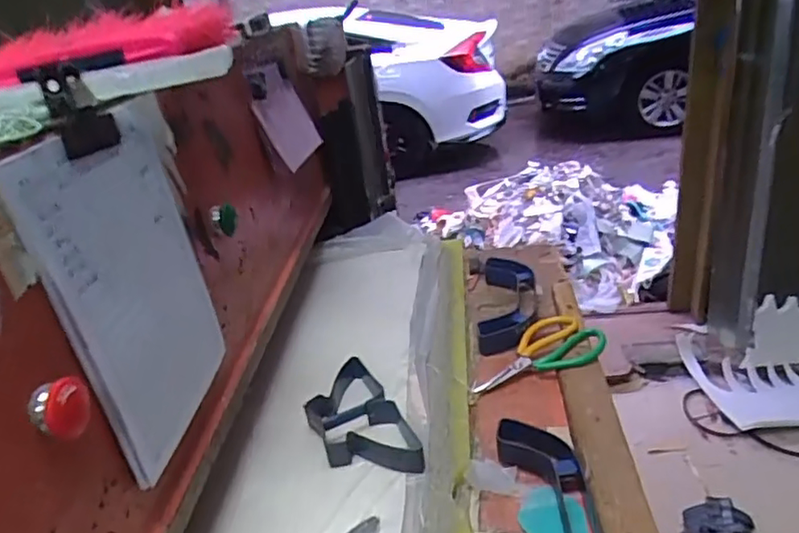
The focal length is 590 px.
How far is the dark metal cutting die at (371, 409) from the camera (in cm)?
69.3
